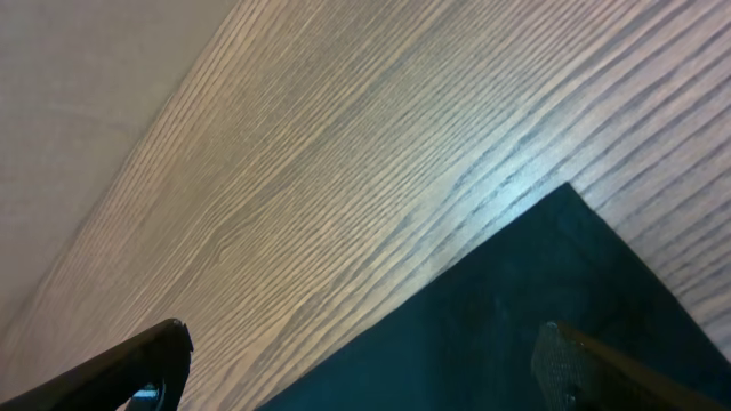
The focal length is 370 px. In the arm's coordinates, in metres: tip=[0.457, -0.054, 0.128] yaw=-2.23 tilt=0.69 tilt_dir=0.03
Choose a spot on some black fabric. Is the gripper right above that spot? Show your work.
Black fabric: pixel (440, 359)
Spot straight below the gripper: (471, 282)
Error right in the image ≈ -0.019 m
Error up in the image ≈ -0.046 m
Image right, in the arm's axes = (cos(yaw), sin(yaw)) = (cos(-2.23), sin(-2.23)) = (-0.612, -0.790)
Image up, in the arm's axes = (-sin(yaw), cos(yaw)) = (0.790, -0.612)
Move = error right · image right + error up · image up = -0.019 · (-0.612, -0.790) + (-0.046) · (0.790, -0.612) = (-0.025, 0.043) m
Goal = tip + move = (0.457, -0.054) + (-0.025, 0.043) = (0.432, -0.011) m
Length of the move = √((-0.025)² + 0.043²) = 0.050 m
Lined up (within 0.02 m)? 0.050 ≥ 0.02, so no
